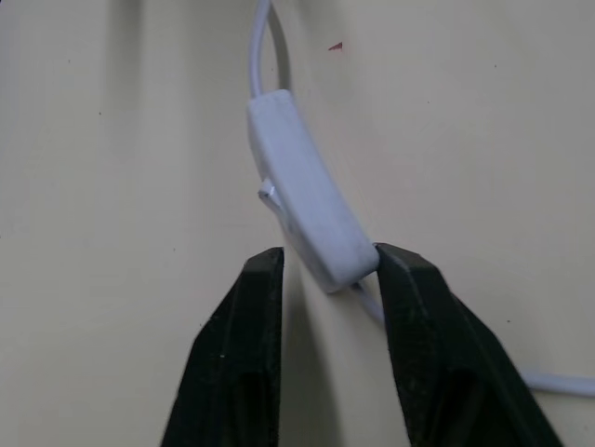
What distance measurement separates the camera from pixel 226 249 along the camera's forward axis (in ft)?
0.39

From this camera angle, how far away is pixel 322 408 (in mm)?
97

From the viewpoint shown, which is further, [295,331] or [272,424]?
[295,331]

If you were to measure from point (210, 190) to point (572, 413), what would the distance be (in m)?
0.13

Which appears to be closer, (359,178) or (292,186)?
(292,186)

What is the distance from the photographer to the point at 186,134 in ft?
0.45

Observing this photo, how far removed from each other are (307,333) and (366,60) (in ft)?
0.36

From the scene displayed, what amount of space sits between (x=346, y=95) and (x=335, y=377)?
10.0cm

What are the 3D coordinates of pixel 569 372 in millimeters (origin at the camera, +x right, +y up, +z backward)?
(78, -42, -102)

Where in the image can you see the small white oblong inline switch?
(303, 211)

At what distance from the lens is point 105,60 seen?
0.16 meters

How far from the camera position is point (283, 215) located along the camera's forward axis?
0.322 ft

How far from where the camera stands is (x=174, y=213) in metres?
0.13

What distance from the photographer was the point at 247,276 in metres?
0.08

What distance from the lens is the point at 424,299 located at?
0.228 feet

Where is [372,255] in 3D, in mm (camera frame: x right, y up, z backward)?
(20, -8, -91)

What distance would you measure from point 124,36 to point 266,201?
0.11m

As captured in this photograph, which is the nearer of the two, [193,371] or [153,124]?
[193,371]
